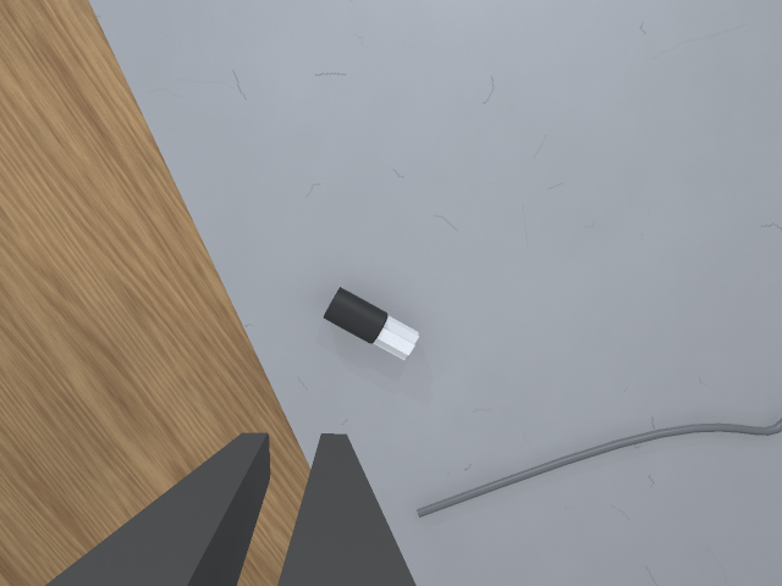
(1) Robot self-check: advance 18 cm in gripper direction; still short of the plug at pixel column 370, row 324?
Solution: No.
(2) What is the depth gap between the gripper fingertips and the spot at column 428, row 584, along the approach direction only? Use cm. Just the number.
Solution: 10.8
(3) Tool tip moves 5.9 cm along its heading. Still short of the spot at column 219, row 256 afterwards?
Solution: Yes.
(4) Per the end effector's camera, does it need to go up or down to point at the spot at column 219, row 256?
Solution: up
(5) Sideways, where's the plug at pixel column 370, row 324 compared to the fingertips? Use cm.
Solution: right: 1.5
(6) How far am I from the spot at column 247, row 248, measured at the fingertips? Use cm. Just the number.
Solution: 11.8
